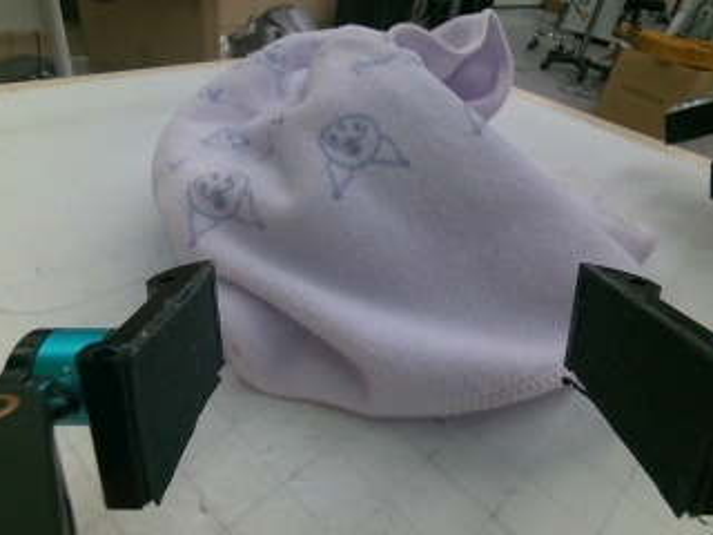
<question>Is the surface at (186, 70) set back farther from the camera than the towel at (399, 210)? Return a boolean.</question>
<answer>True</answer>
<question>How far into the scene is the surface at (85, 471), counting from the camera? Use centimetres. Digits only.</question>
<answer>13.1</answer>
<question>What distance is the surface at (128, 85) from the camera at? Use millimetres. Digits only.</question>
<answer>359</answer>
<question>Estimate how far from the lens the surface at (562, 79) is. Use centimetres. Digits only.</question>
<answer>320.0</answer>
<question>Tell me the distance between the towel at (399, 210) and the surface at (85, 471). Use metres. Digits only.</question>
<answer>0.122</answer>
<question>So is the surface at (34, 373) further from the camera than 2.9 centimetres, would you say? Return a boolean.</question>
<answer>True</answer>
